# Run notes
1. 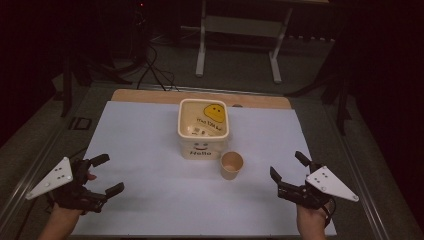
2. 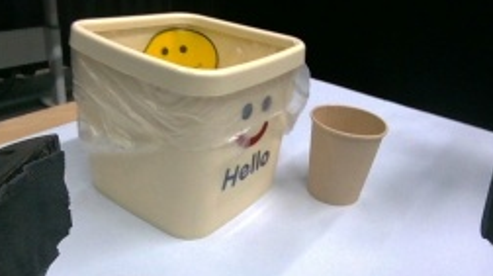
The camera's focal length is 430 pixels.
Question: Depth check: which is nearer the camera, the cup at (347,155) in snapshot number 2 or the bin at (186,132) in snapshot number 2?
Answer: The bin.

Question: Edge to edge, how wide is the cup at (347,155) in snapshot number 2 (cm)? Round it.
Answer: 6 cm.

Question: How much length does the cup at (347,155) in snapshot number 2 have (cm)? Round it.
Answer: 10 cm.

